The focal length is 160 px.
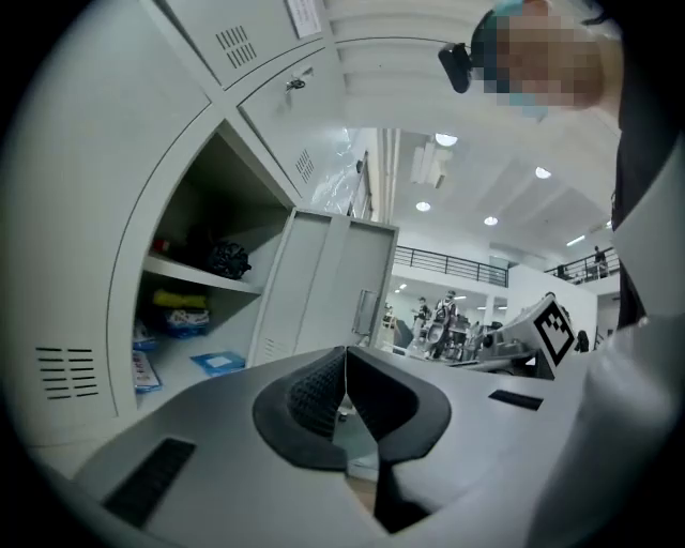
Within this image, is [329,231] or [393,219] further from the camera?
[393,219]

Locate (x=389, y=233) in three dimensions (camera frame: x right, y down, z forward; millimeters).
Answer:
(105, -87, 356)

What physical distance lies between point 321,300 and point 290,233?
0.180m

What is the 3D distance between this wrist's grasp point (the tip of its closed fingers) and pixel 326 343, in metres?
0.236

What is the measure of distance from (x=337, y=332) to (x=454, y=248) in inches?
271.07

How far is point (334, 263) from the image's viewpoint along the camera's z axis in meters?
0.340

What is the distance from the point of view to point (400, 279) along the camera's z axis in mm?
5933

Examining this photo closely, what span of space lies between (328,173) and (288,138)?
36.8 cm

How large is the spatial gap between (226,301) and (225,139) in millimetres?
421

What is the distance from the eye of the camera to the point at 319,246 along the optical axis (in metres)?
0.361

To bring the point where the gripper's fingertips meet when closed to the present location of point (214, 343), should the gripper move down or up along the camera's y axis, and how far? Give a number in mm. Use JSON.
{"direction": "down", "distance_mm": 167}

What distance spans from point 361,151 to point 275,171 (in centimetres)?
261.1

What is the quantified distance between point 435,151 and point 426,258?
382.3cm

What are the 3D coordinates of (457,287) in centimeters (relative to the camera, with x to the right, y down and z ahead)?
(433.6, 59.0, 537.2)

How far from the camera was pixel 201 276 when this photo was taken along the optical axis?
9.33 inches

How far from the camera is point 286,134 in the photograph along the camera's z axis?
262mm

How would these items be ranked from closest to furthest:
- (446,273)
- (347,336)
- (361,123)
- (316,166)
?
(347,336), (316,166), (361,123), (446,273)

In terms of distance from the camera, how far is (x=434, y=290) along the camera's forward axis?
18.257 feet

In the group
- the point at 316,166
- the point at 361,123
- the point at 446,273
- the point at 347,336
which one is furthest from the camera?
the point at 446,273

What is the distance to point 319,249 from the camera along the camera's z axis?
1.177 feet

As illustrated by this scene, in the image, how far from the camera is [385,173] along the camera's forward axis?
4469 millimetres

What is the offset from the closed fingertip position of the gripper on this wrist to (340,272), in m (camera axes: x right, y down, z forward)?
(-0.013, -0.052, 0.240)

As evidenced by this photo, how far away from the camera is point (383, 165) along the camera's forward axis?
162.45 inches

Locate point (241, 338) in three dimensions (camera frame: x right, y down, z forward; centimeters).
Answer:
(-28.4, 18.7, 39.0)

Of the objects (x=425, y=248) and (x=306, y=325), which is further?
(x=425, y=248)

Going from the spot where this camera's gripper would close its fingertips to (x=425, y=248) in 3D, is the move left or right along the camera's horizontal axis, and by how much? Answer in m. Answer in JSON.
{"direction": "right", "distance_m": 3.221}
